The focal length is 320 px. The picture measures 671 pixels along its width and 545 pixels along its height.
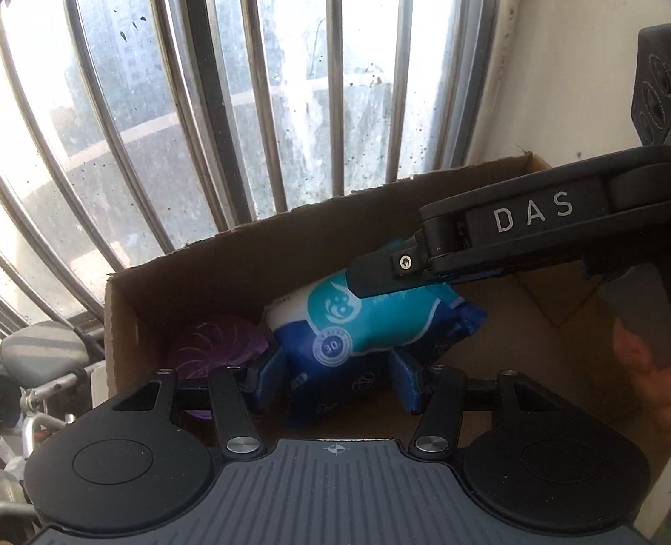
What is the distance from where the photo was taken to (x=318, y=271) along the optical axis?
19.5cm

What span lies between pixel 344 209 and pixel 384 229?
1.37 inches

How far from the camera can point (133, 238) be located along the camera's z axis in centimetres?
50.5

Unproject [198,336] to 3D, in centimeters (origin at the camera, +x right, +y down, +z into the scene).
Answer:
(-8.5, 4.0, 18.0)

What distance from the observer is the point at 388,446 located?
6.1 cm

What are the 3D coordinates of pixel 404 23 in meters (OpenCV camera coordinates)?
(0.106, -0.387, 0.372)

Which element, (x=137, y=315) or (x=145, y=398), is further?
(x=137, y=315)

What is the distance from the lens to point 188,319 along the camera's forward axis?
18.0 cm

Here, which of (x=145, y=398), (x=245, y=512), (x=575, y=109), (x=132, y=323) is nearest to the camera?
(x=245, y=512)

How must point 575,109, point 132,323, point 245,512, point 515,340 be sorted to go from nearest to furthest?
point 245,512 → point 132,323 → point 515,340 → point 575,109

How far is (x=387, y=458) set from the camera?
0.186 ft

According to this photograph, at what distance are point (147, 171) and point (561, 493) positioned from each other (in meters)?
0.560

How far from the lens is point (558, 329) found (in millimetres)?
215

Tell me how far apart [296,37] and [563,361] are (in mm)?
520

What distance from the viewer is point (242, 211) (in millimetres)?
630

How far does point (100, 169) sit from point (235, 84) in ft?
0.834

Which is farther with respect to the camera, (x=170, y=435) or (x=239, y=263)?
(x=239, y=263)

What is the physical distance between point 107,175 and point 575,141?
86.1 centimetres

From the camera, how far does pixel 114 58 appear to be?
28.1 centimetres

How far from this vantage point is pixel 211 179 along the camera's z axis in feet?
1.644

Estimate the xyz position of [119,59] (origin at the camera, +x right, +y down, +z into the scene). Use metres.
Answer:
(-0.302, -0.295, 0.287)

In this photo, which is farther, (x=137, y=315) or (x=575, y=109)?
(x=575, y=109)

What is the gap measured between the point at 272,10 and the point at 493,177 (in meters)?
0.391
